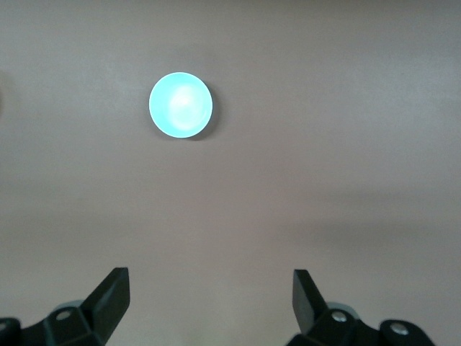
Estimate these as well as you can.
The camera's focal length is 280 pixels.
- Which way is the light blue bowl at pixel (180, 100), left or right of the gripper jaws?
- left
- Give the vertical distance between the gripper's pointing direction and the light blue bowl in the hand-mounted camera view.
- up: 15.9 cm
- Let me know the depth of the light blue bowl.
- 55.2 cm
